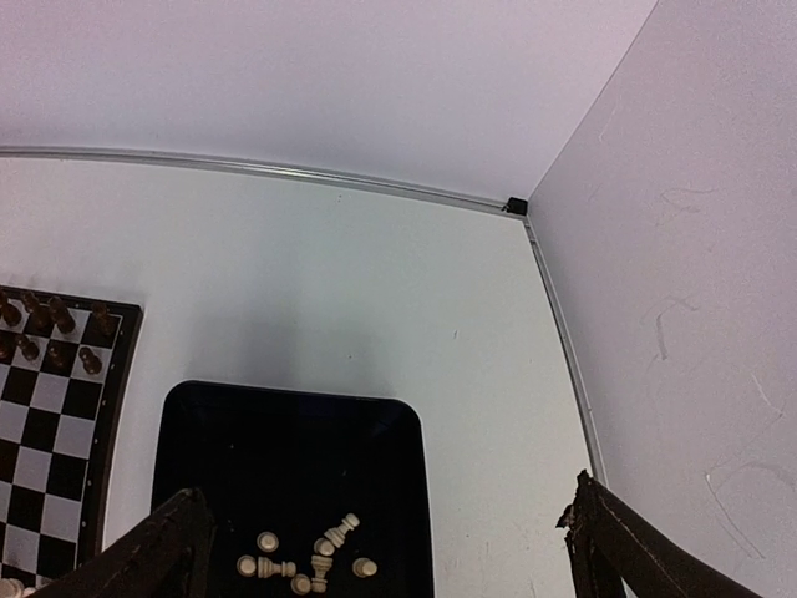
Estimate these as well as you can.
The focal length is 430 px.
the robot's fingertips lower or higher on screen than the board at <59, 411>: Lower.
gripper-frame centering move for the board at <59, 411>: Left: 10 in, down: 4 in.
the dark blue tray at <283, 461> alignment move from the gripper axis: Left: 3 in, down: 6 in.
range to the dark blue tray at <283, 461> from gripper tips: 10 in.
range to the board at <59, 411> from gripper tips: 12 in.
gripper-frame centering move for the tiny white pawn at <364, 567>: Left: 1 in, down: 8 in.
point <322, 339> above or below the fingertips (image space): Above.
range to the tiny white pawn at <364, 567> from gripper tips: 9 in.
